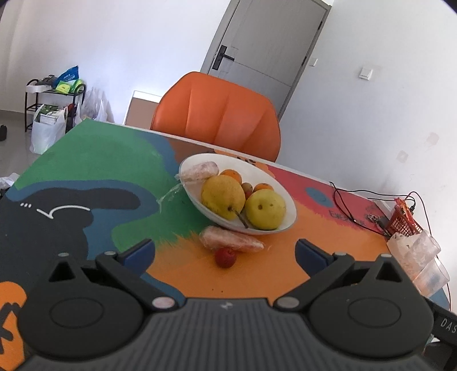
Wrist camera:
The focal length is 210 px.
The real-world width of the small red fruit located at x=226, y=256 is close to 25 millimetres.
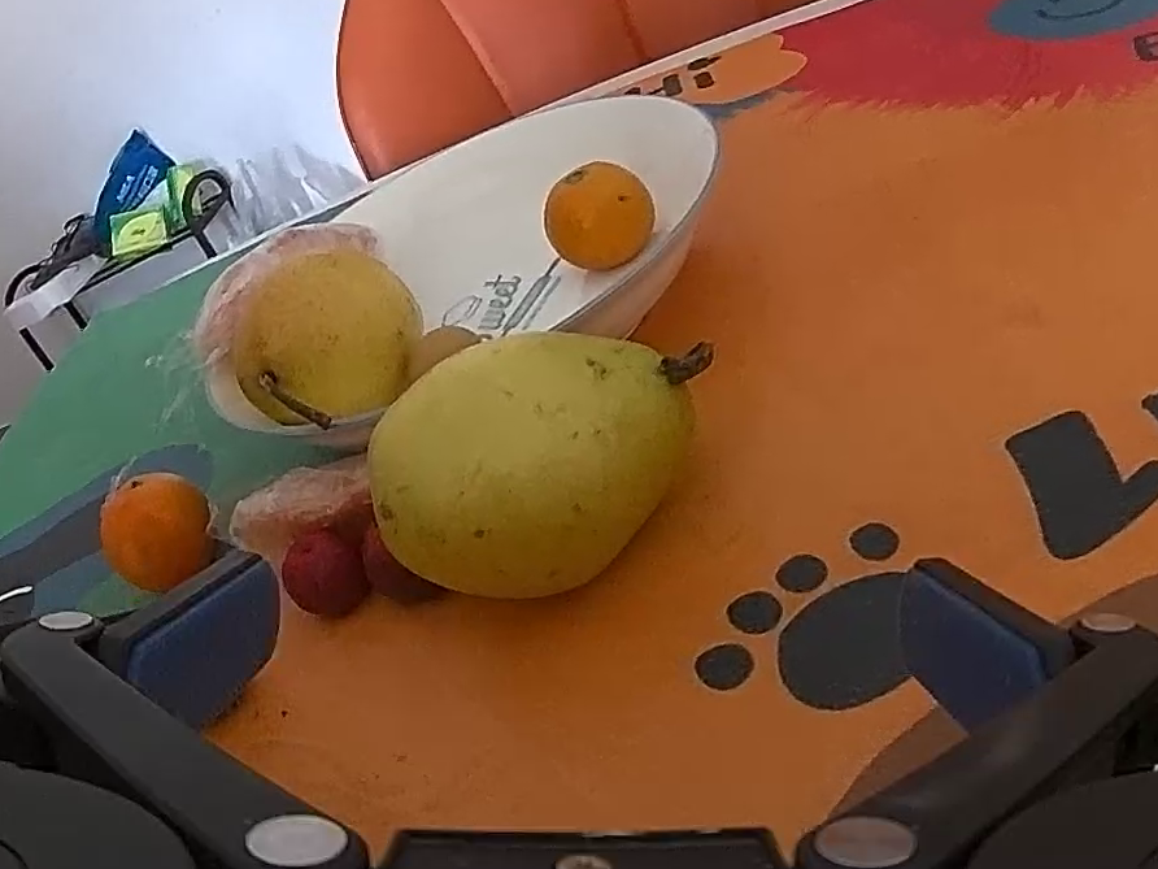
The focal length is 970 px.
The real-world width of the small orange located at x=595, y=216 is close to 39 millimetres.
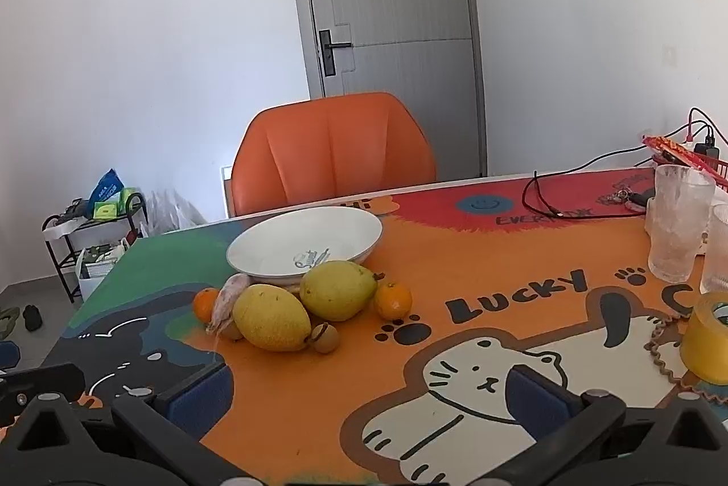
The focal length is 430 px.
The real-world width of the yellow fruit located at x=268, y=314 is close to 77 millimetres.
